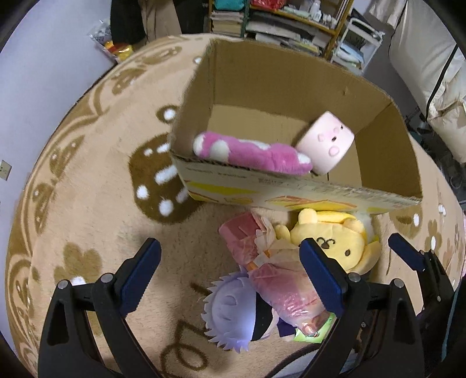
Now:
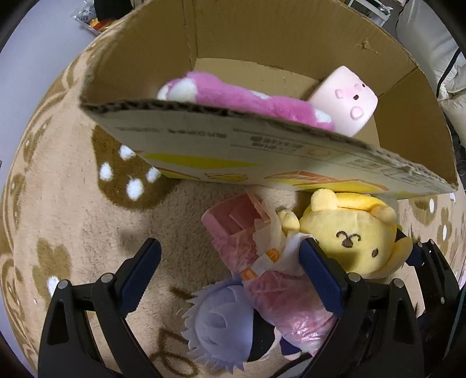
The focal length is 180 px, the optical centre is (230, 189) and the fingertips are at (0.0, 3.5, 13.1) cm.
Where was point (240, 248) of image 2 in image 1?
[246, 248]
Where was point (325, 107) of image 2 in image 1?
[309, 148]
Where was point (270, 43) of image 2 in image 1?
[271, 96]
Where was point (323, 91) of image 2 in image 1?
[309, 135]
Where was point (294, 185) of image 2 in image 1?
[285, 206]
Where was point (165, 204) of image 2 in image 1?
[190, 219]
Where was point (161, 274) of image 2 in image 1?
[184, 273]
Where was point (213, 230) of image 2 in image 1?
[227, 236]
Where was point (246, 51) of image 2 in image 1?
[252, 101]
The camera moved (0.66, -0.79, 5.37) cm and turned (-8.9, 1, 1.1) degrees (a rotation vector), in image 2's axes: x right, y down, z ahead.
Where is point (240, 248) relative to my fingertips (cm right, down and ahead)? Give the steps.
Match in image 1: (246, 248)
Lens distortion: small
With the camera's turn undone = (246, 248) rotated by (8.9, -1, -1.1) degrees = (243, 218)
Parallax in y = 218 - 248 = -30 px
Pixels from centre = 218 - 189 = 29 px
Depth = (focal length * move down - pixels from centre * move ahead) / parallax = (180 * (-0.79) - 29 * 5.37) / (-30) = (-142.2 - 155.73) / (-30) = -297.93 / (-30) = 9.9 cm
Right of the camera ~ 0.6 cm
Down from the camera ~ 3.4 cm
Offset = (right, down, depth) - fingertips = (0.6, 3.4, 9.9) - (0.0, 3.5, 13.1) = (0.6, -0.1, -3.2) cm
If I closed now, would that point be between the fingertips? maybe
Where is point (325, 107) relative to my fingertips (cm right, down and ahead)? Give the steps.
Match in image 1: (309, 148)
Lens distortion: too large to triangulate
Depth by eye ~ 12.1 cm
Right of the camera ~ 7.8 cm
Down from the camera ~ -6.7 cm
Offset = (right, down, depth) - fingertips = (7.8, -6.7, 12.1) - (0.0, 3.5, 13.1) = (7.8, -10.2, -1.0) cm
If I closed now, would that point be between the fingertips? no
